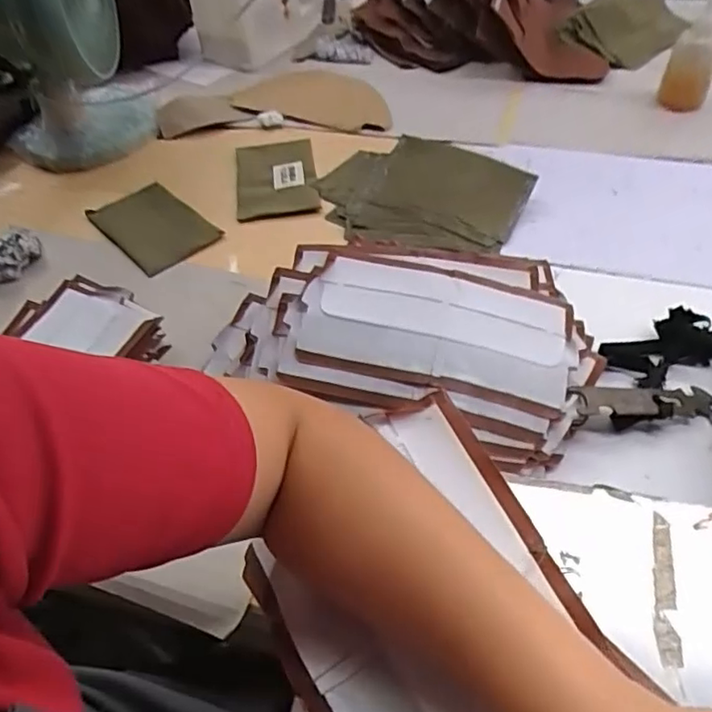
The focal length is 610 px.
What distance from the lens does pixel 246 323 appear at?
2.020 ft

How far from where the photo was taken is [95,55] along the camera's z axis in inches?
35.79

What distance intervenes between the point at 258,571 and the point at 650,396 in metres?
0.372

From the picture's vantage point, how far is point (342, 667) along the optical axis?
0.984 feet

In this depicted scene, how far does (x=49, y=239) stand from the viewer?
0.775 meters

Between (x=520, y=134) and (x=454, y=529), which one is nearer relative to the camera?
(x=454, y=529)

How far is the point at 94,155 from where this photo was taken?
3.055 feet

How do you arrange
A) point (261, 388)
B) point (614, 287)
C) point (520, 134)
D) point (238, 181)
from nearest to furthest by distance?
point (261, 388), point (614, 287), point (238, 181), point (520, 134)

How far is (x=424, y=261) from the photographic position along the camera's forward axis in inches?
23.29

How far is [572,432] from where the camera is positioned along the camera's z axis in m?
0.519

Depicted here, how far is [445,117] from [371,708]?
980 mm

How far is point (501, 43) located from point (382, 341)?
2.593 ft

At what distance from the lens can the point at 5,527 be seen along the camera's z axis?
0.610 feet

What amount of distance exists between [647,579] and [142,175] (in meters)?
0.846

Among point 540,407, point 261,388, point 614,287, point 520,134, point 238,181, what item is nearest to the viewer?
point 261,388

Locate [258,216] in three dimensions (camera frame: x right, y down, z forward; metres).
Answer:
(-0.132, -0.189, 0.825)

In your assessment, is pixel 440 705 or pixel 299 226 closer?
pixel 440 705

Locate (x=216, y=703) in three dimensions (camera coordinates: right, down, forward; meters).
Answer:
(-0.105, 0.261, 0.459)

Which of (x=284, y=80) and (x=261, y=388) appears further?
(x=284, y=80)

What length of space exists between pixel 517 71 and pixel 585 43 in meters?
0.131

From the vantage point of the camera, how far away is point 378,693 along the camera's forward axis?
11.41 inches

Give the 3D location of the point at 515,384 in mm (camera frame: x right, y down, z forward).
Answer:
(133, 24, 511)

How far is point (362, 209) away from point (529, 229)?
0.711 ft
